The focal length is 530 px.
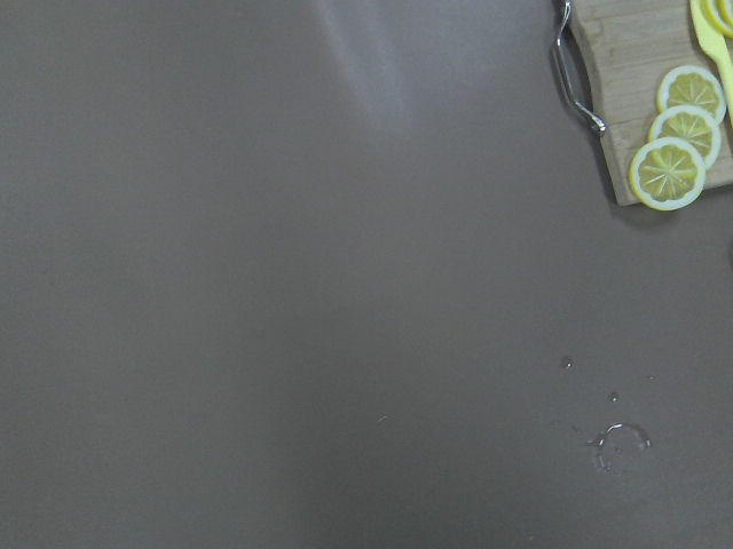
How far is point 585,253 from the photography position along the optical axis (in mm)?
431

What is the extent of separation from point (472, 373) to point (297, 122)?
0.242m

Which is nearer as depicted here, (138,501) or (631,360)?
(138,501)

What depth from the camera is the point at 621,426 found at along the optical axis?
0.419m

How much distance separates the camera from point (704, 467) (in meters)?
0.420

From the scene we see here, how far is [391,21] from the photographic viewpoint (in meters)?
0.438

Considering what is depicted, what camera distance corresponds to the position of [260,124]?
42.4 cm

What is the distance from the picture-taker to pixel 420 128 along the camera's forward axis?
432 mm

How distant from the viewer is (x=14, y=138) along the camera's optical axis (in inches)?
16.19

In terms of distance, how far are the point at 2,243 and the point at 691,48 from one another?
0.567 metres

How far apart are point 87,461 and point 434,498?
0.260 m

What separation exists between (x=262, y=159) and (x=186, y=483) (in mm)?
253

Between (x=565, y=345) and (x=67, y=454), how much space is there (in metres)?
0.387

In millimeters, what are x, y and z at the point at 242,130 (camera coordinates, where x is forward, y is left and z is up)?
(423, 99, 117)

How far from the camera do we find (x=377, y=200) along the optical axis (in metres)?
0.424

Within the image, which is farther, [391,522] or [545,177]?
[545,177]

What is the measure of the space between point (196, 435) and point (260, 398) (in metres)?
0.054

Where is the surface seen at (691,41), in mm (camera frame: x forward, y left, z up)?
(435, -266, 194)

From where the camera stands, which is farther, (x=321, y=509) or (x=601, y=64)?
(x=601, y=64)

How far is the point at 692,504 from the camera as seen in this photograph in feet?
1.367

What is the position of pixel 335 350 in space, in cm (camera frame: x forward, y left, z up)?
(41.1, 2.5, -5.6)
